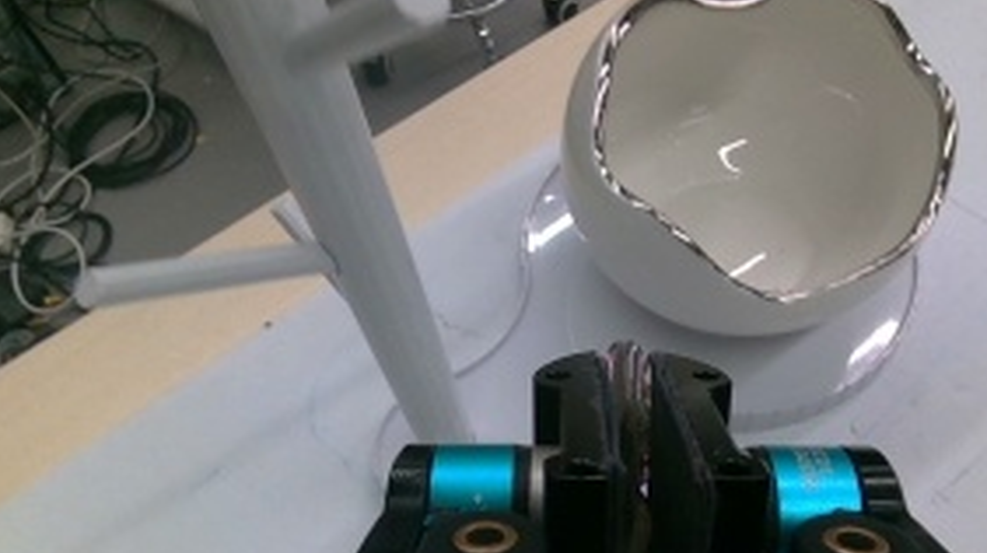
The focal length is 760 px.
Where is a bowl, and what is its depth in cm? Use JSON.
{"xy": [757, 145], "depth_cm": 31.9}
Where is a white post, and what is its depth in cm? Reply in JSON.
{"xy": [260, 5], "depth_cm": 12.0}
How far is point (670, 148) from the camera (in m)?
0.32
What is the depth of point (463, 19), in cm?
136.1
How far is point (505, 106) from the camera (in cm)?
41.8
